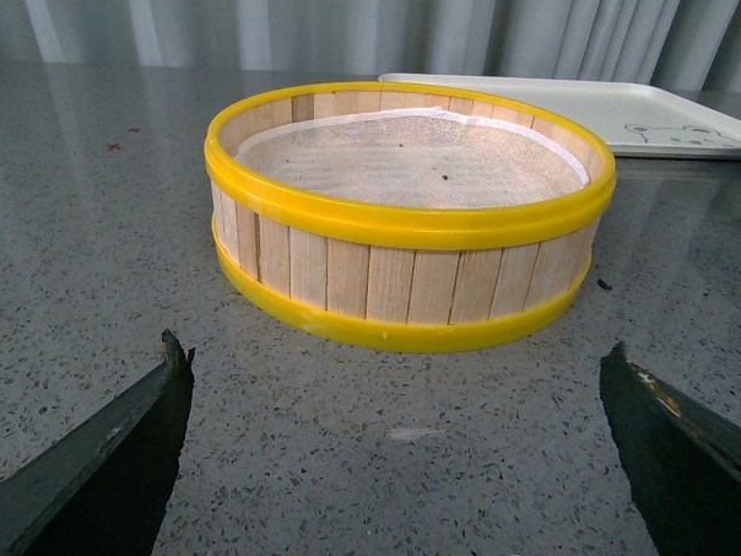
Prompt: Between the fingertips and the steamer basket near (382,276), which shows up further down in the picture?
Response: the fingertips

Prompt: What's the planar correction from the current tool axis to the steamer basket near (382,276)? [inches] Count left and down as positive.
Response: [-0.2, 1.2]

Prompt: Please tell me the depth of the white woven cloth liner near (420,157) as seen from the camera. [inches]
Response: 13.3

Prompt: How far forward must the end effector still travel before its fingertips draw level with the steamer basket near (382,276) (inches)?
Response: 3.5

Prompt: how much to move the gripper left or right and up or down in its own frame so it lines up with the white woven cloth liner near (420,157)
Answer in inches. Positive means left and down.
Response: [-1.6, 1.3]

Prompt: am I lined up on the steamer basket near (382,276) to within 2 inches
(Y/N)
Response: Y

